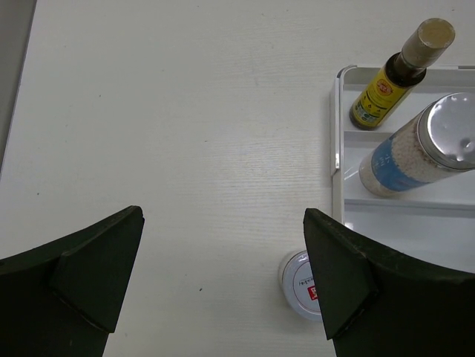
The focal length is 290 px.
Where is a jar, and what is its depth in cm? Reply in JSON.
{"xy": [433, 149], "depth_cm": 21.2}
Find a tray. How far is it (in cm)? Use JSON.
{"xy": [427, 223], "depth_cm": 34.0}
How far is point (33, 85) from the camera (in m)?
0.455
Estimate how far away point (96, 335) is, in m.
0.102
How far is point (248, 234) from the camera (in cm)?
36.4
